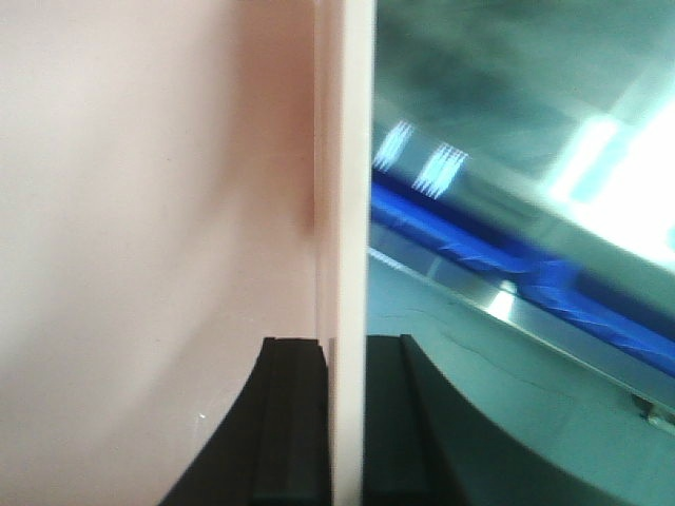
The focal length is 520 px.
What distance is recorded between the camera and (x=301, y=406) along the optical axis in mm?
86

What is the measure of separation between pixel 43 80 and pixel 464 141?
158 millimetres

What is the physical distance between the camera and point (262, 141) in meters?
0.179

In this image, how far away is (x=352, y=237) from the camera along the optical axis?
0.100 m

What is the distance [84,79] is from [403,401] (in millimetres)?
151

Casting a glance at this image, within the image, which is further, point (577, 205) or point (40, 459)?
point (577, 205)

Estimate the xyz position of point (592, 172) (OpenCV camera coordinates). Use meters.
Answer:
(0.106, -0.026, 0.216)

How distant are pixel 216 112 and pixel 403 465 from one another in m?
0.136

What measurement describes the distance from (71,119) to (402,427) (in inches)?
6.04

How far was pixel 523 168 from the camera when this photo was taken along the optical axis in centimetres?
21.7

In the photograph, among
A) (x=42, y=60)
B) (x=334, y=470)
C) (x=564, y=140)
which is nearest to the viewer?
(x=334, y=470)

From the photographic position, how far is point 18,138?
0.579ft

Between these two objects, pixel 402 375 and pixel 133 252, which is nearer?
pixel 402 375

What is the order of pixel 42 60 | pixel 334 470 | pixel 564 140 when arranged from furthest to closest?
1. pixel 564 140
2. pixel 42 60
3. pixel 334 470

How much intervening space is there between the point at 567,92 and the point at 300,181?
0.399 ft

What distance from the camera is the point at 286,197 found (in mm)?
181

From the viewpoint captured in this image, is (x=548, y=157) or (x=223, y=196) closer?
(x=223, y=196)

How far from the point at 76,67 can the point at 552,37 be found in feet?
0.608

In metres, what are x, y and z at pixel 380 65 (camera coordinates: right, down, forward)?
(0.020, -0.073, 0.225)

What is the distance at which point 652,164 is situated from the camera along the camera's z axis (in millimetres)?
215

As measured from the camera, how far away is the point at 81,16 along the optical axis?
175mm

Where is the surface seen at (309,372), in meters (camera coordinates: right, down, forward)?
(-0.004, 0.025, 0.096)

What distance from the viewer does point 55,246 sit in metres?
0.181
